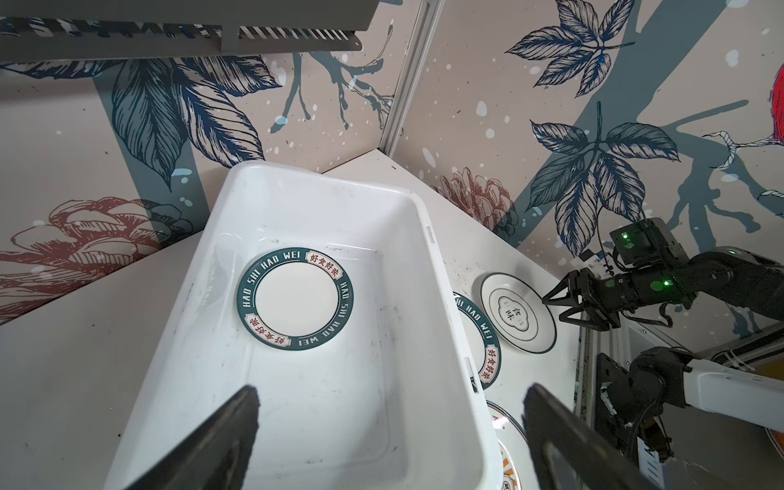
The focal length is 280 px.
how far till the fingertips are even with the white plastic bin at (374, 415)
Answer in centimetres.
18.3
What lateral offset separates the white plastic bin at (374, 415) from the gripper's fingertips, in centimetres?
left 1.9
